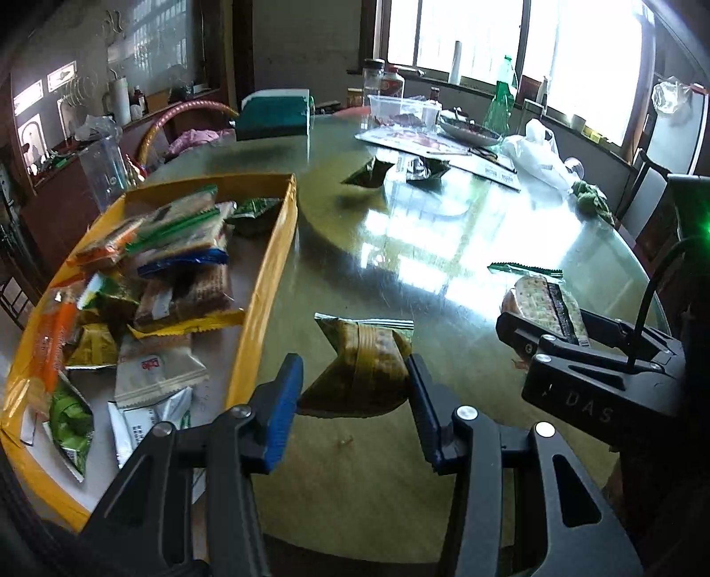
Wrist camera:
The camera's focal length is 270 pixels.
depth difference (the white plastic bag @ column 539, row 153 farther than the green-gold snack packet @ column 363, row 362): 31.4 cm
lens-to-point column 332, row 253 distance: 27.5 cm
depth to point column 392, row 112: 53.1 cm
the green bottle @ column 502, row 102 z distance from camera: 59.3 cm
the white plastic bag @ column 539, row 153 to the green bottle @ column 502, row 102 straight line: 35.3 cm
